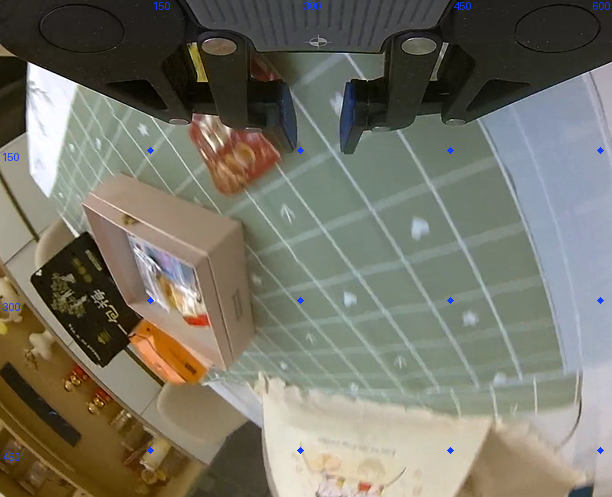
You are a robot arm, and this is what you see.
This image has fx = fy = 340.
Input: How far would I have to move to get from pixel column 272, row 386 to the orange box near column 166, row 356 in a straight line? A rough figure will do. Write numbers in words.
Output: Two hundred six millimetres.
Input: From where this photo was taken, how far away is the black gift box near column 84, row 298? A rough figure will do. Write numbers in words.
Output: Five hundred fifty-four millimetres.
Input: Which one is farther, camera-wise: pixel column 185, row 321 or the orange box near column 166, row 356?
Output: The orange box near column 166, row 356.
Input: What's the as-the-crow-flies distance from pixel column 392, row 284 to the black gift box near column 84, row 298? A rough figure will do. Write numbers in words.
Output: Five hundred eighty-two millimetres.
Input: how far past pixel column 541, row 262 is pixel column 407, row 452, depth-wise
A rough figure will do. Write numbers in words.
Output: One hundred eighty-three millimetres.
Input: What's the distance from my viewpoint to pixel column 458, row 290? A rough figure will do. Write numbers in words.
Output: Two hundred forty-four millimetres.
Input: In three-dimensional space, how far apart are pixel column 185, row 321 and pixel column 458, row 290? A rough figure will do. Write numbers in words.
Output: Three hundred fifty-two millimetres.
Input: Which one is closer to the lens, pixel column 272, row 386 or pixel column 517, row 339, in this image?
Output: Pixel column 517, row 339.
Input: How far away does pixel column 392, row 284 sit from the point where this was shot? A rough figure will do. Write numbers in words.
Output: Two hundred seventy-one millimetres.
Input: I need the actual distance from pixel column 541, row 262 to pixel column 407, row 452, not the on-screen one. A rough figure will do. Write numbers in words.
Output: Three hundred twenty millimetres.
